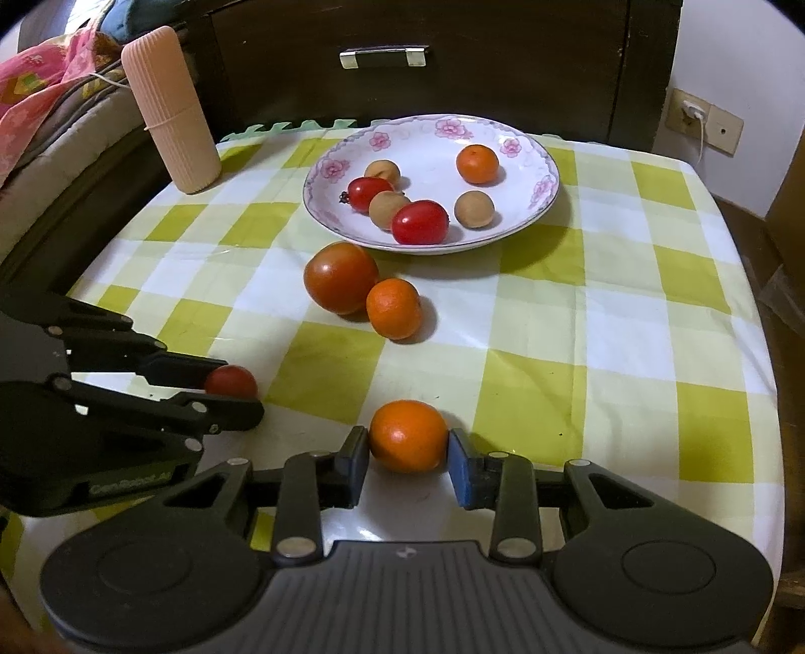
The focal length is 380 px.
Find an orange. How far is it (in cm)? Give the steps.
Pixel: (406, 430)
Endpoints: (408, 400), (408, 472)
Apparent size = 472 - 400 = 72 px
Real size ≈ 2.8 cm
Distance = focal length · real size / apparent size = 380 · 2.8 / 72 = 14.8 cm
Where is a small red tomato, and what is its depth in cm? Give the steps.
Pixel: (420, 223)
Endpoints: (391, 222), (448, 222)
Apparent size = 448 - 391 = 57 px
Real size ≈ 3.5 cm
Distance = focal length · real size / apparent size = 380 · 3.5 / 57 = 23.3 cm
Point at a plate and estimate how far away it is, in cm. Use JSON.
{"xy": [426, 146], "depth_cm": 29.7}
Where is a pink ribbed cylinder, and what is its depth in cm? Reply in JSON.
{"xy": [163, 109], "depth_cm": 24.2}
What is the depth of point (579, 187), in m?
0.265
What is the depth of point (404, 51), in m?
0.273
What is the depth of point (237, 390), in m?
0.182
